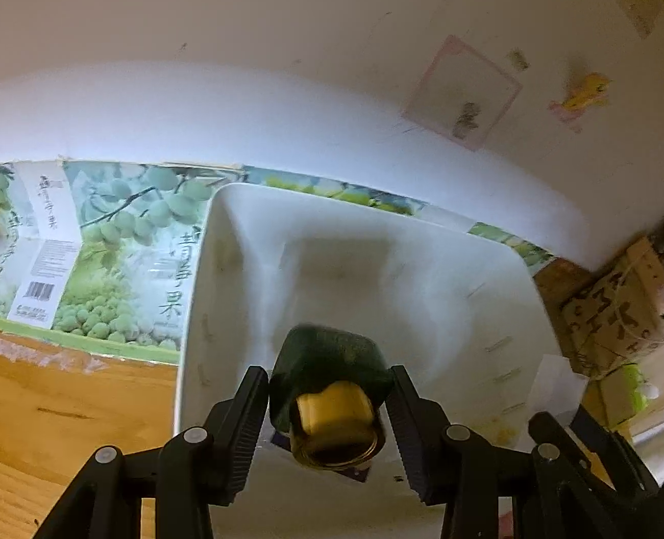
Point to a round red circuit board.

I'd need a view that shows the round red circuit board, and this one doesn't.

Is a gold cap visible?

yep

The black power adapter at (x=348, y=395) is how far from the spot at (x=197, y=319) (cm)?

I can't spot any black power adapter.

